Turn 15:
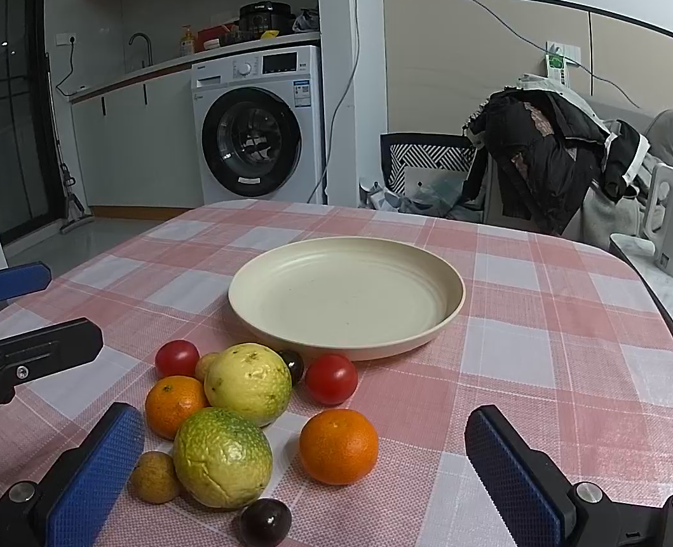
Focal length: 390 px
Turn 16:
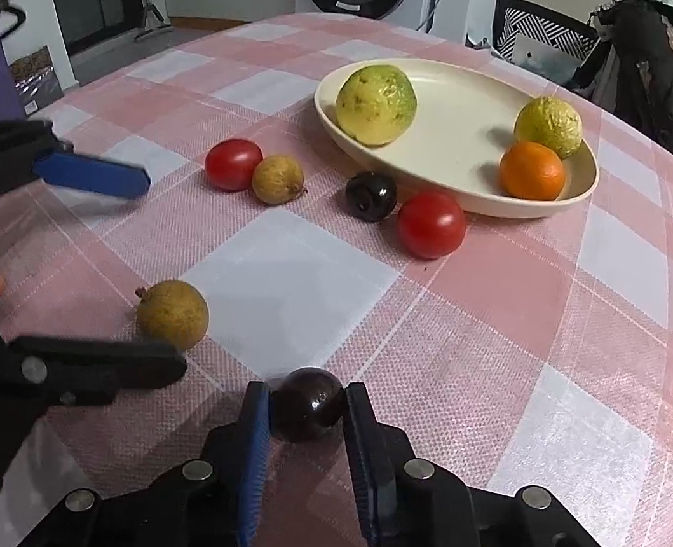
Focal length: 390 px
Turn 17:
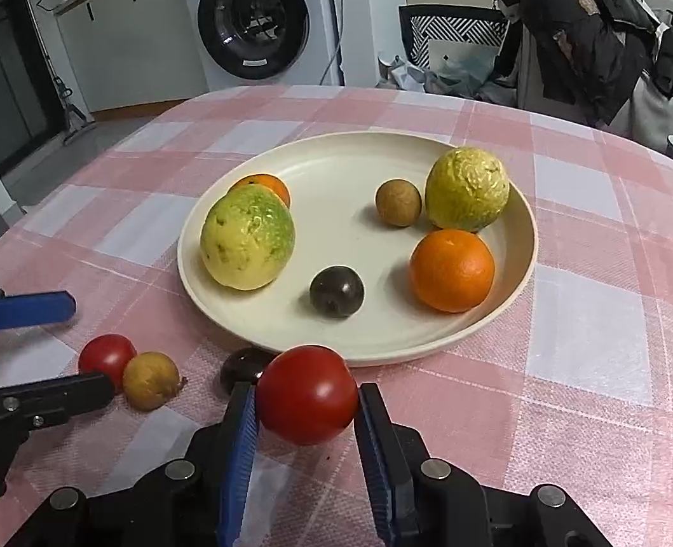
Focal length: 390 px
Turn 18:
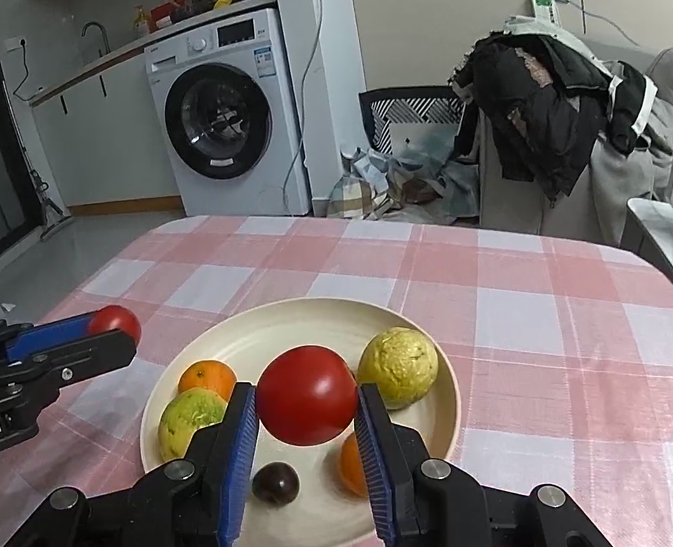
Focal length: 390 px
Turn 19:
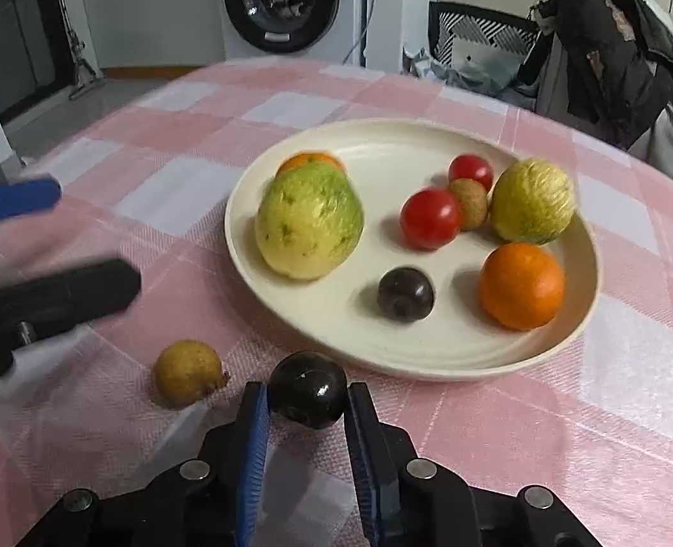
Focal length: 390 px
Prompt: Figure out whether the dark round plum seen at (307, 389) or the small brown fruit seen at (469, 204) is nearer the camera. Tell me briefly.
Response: The dark round plum sits closer.

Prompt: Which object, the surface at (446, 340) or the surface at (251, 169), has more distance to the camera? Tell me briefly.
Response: The surface at (251, 169) sits farther back.

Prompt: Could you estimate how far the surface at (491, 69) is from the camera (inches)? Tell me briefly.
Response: I'd estimate 56.9 inches.

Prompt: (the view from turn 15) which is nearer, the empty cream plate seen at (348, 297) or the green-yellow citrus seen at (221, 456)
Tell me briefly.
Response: The green-yellow citrus is closer.

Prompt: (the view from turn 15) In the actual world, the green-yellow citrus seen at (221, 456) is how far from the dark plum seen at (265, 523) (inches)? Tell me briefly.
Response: Close to 1.4 inches.

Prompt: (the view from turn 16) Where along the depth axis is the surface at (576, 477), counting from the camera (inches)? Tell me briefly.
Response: Looks like 4.6 inches.

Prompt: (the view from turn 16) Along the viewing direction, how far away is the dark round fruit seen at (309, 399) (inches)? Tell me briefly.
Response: I'd estimate 4.3 inches.

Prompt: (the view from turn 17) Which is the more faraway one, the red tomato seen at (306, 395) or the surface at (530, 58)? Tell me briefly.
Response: The surface at (530, 58).

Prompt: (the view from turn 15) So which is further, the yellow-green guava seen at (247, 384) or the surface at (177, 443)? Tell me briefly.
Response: The yellow-green guava seen at (247, 384) is further away.

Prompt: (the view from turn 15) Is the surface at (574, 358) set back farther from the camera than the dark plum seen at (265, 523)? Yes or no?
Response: yes

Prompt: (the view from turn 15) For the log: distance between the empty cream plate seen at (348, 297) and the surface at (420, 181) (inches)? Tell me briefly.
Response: I'd say 66.3 inches.

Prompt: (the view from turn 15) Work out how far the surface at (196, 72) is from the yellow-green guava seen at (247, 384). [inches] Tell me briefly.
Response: Around 67.3 inches, point to point.

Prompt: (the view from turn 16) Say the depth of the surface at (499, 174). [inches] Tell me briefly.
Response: 9.1 inches.

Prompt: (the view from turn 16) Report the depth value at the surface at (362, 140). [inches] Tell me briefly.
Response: About 8.8 inches from the camera.

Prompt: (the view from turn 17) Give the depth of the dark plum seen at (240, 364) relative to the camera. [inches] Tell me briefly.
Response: 6.0 inches.

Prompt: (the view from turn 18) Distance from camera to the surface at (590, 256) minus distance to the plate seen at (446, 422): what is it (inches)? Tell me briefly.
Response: Around 6.0 inches, I think.

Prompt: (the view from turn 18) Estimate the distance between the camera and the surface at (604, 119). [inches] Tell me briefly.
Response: About 34.0 inches.

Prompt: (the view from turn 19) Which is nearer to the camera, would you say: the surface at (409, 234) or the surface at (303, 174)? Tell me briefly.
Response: the surface at (303, 174)

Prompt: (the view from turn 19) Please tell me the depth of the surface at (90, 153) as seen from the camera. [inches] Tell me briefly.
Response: Close to 11.6 inches.

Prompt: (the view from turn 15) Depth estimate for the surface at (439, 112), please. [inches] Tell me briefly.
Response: The depth is 69.2 inches.

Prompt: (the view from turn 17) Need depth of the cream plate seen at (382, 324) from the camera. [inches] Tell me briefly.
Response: I'd say 7.1 inches.

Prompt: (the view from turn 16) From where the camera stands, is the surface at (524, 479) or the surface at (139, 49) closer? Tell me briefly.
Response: That's the surface at (524, 479).

